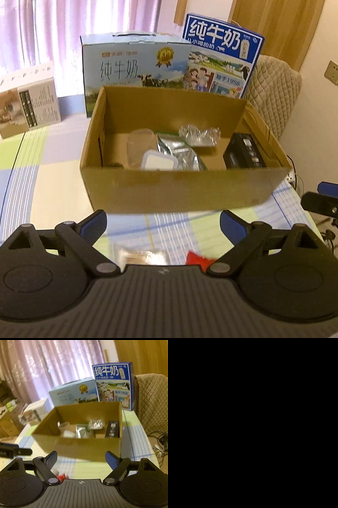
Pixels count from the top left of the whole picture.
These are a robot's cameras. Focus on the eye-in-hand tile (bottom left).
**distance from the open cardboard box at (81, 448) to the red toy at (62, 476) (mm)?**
111mm or so.

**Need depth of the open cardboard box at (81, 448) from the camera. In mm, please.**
294mm from the camera.

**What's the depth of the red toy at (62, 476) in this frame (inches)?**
About 11in.

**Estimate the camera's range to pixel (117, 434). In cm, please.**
30cm.

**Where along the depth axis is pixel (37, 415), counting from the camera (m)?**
Somewhere near 0.60m.

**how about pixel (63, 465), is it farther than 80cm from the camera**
No

